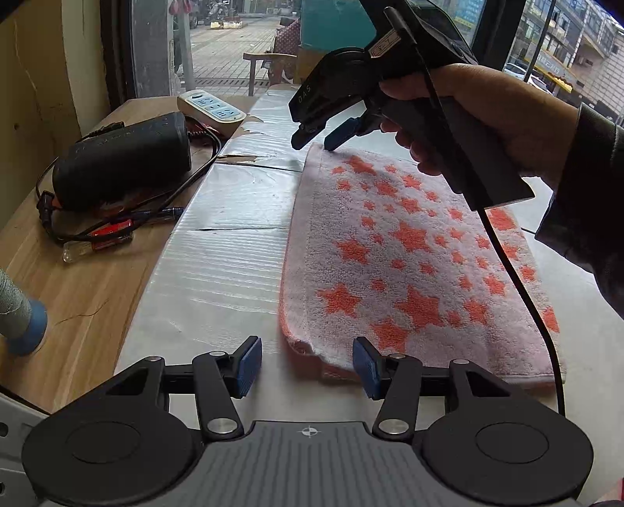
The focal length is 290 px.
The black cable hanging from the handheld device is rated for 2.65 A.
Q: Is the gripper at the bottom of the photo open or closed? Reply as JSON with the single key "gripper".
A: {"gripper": "open"}
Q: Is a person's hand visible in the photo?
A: Yes, at the upper right.
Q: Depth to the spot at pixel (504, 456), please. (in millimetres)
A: 42
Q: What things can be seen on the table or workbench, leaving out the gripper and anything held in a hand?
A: A patterned cloth, a black cylindrical object, black cables, a white power strip and a spool of thread.
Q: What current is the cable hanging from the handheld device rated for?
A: 2.65 A
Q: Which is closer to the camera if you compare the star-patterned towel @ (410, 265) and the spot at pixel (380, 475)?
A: spot at pixel (380, 475)
